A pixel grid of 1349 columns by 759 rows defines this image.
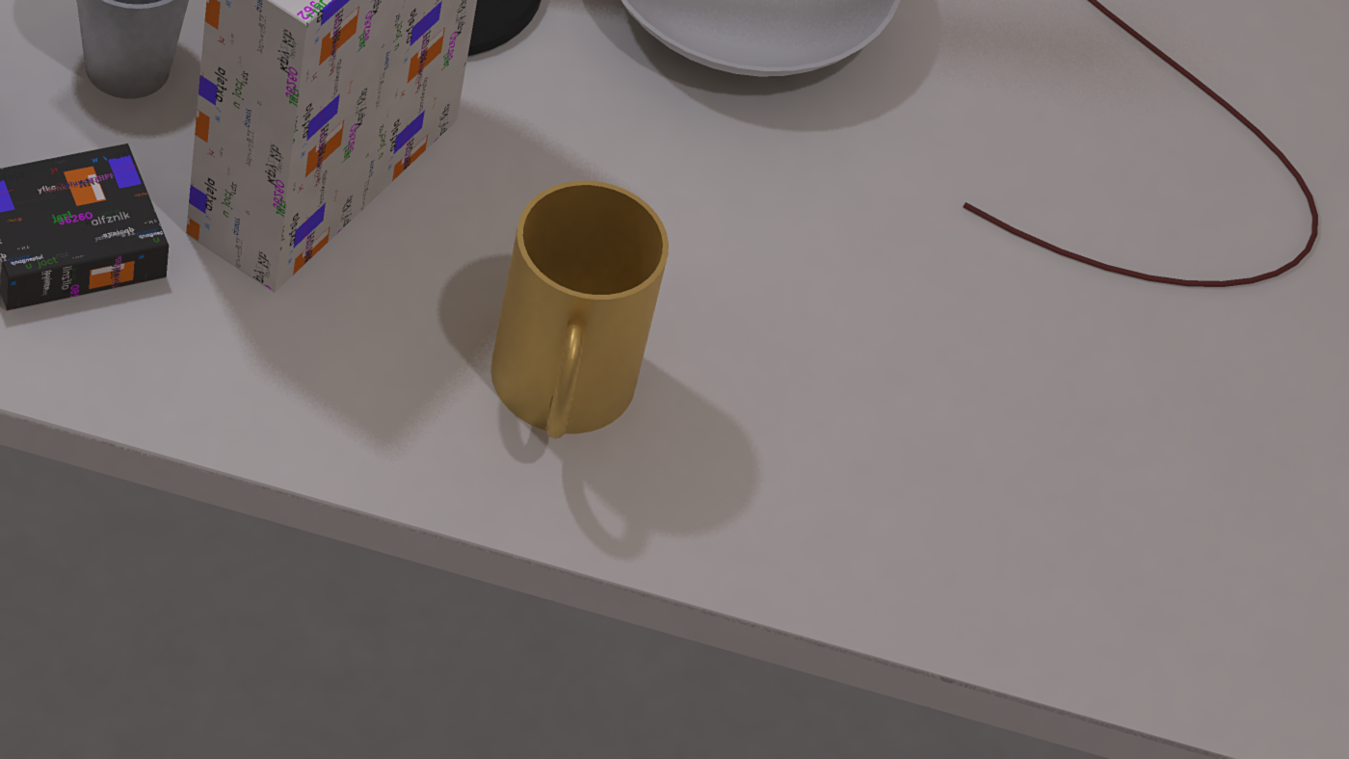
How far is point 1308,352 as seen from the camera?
2.175 m

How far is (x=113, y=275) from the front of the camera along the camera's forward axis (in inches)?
81.26

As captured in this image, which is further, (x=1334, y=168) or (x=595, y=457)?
(x=1334, y=168)

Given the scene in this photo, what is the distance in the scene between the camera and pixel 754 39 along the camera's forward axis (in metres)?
2.247

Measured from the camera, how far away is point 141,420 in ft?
6.643

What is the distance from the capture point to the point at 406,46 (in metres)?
2.051

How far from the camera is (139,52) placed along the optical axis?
6.946 ft

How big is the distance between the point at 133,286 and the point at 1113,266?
0.542m

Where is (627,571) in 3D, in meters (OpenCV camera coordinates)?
(-0.024, 0.099, 2.014)

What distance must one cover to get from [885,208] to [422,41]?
11.44 inches

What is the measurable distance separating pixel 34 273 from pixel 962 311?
504 millimetres

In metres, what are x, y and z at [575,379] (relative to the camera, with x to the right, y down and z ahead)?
(-0.050, 0.000, 1.977)

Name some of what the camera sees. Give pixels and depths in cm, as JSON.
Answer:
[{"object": "mug", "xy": [566, 332], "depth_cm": 198.0}]

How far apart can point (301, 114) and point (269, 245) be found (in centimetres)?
10.7

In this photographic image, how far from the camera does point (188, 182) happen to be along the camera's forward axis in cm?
212.5

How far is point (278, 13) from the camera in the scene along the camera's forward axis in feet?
6.329

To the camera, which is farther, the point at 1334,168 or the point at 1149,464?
the point at 1334,168

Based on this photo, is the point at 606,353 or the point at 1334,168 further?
the point at 1334,168
